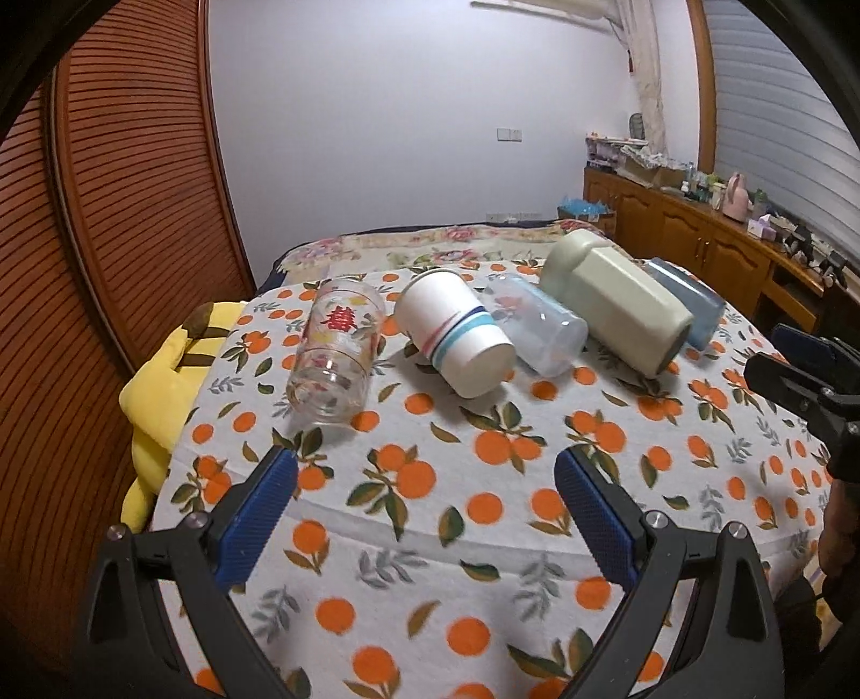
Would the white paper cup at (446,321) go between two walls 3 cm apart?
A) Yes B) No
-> B) No
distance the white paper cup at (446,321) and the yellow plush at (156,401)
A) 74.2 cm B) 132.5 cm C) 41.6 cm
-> C) 41.6 cm
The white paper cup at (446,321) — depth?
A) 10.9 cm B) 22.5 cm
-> B) 22.5 cm
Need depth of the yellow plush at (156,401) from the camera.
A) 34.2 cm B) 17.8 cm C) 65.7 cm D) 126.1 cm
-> A) 34.2 cm
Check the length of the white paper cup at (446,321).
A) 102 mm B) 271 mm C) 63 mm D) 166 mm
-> A) 102 mm
